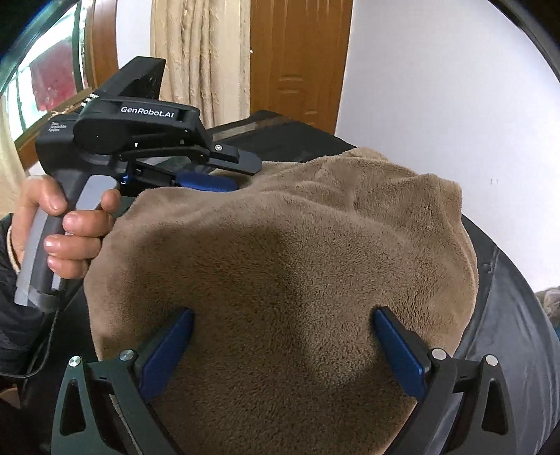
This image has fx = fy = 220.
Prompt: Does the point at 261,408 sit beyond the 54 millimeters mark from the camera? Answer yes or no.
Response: yes

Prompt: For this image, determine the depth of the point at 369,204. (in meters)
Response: around 0.144 meters

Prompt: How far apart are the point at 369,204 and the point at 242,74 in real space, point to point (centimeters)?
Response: around 97.9 centimeters

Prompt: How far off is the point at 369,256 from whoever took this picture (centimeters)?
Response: around 11.8 centimeters

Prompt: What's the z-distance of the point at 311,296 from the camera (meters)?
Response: around 0.107 meters

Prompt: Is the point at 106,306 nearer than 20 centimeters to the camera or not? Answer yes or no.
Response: yes

